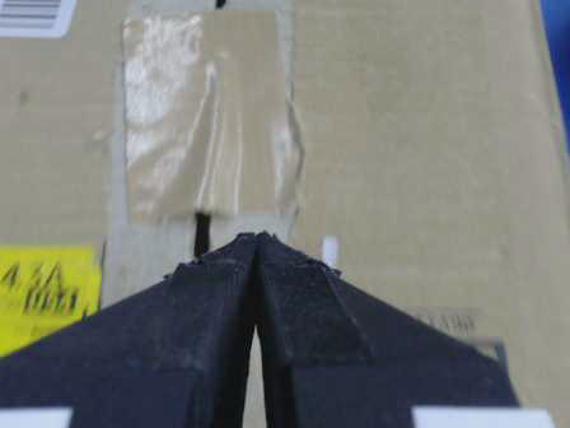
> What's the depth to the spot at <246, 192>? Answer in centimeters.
Roughly 21.0 cm from the viewpoint.
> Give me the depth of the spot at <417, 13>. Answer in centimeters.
24.3 cm.
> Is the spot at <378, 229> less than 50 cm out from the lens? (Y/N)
Y.
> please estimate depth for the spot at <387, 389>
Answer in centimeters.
Roughly 7.1 cm from the viewpoint.
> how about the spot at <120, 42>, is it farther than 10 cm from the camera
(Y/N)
Y.
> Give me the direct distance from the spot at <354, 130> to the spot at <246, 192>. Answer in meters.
0.035 m
